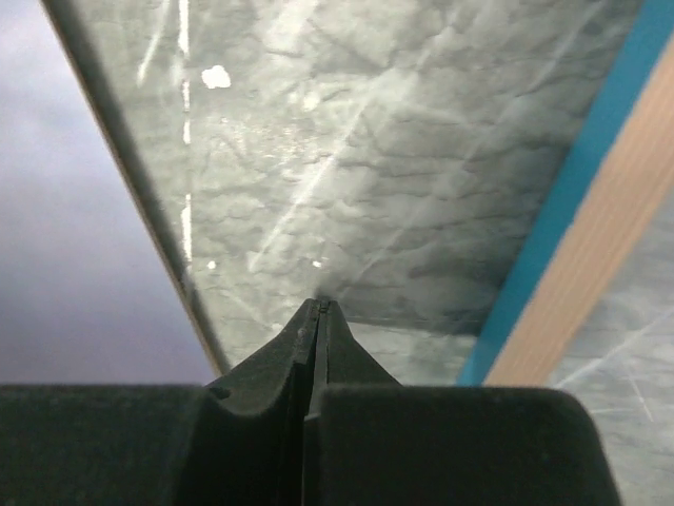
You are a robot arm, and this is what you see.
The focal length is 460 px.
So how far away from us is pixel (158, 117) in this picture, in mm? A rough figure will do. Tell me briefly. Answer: Its depth is about 127mm.
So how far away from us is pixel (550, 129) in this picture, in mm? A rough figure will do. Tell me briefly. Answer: Its depth is about 109mm.
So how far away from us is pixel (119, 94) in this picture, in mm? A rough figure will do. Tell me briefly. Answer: Its depth is about 125mm.
